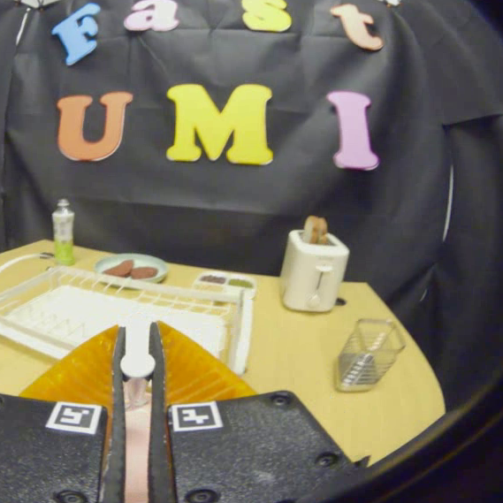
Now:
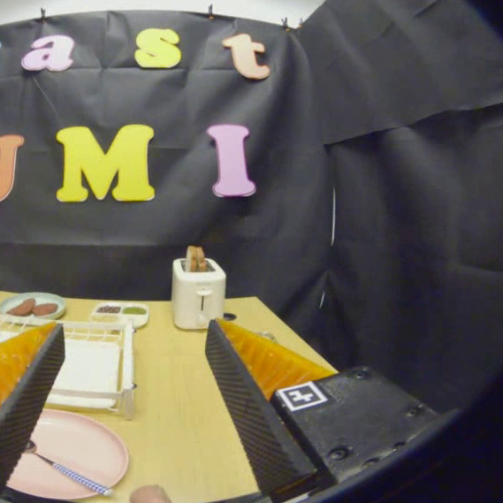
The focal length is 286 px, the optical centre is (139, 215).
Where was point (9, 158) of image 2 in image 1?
[117, 115]
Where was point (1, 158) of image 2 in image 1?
[108, 115]
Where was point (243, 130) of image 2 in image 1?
[364, 99]
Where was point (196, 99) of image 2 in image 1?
[312, 64]
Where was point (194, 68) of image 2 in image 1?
[306, 33]
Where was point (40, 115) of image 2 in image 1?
[148, 73]
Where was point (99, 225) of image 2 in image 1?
[211, 188]
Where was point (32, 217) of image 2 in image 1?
[139, 176]
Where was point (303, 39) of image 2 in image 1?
[405, 16]
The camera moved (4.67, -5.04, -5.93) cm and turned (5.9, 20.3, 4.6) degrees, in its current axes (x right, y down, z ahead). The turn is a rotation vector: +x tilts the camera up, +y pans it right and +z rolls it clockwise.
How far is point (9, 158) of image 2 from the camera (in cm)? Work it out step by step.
Match in image 1: (117, 115)
Lens distortion: too large to triangulate
Estimated depth ≈ 98.2 cm
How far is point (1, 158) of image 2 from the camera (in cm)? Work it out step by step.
Match in image 1: (108, 115)
Lens distortion: too large to triangulate
Estimated depth ≈ 98.0 cm
